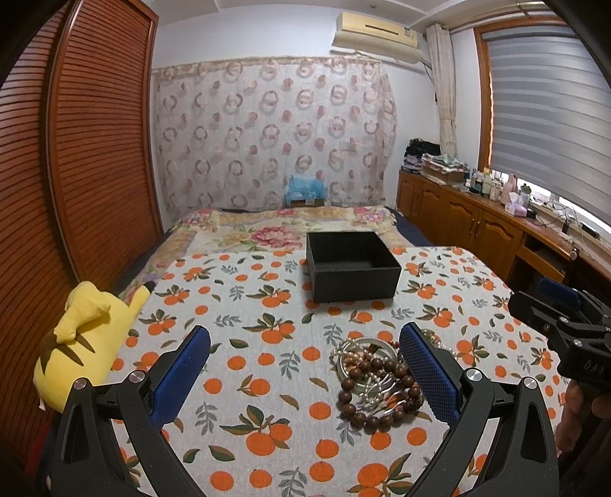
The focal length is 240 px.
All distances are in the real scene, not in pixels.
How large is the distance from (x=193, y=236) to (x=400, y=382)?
1.191m

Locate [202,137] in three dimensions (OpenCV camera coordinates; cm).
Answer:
(-93.2, -111.6, 177.7)

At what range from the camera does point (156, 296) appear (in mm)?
337

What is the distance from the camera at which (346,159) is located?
2.076 meters

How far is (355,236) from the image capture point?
424mm

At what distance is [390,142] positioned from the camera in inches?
79.28

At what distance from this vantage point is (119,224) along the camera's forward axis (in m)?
0.787

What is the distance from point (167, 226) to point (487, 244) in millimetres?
2774

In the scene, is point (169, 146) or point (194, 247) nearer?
point (194, 247)

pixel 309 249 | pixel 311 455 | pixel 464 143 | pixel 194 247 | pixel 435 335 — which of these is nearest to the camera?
pixel 311 455

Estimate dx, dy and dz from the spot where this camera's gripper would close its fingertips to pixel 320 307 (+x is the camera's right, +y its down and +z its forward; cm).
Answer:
(2.3, 3.2, 20.2)

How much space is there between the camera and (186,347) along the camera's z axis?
3.43 inches

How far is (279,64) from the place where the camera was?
1.558 meters

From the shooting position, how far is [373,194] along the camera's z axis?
2225 mm

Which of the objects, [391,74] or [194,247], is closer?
[194,247]

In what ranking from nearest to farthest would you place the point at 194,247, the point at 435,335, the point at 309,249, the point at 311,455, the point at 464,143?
the point at 311,455, the point at 435,335, the point at 309,249, the point at 194,247, the point at 464,143

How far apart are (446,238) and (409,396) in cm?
175.4

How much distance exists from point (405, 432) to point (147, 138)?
1.488 m

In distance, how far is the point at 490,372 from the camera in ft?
0.675

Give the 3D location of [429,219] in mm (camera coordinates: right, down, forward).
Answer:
(1077, -353, 1812)

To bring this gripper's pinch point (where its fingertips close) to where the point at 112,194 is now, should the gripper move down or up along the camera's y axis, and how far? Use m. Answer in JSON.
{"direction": "up", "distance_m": 0.317}

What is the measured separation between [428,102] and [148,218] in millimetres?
2690

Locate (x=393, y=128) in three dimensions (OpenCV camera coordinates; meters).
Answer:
(0.873, -1.293, 1.937)

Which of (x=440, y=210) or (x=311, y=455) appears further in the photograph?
(x=440, y=210)

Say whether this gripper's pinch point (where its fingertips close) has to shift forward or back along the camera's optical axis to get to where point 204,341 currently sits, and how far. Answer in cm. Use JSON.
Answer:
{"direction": "back", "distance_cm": 2.7}

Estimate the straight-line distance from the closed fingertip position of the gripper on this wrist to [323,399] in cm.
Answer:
13.3

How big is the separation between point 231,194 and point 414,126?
197.0 cm
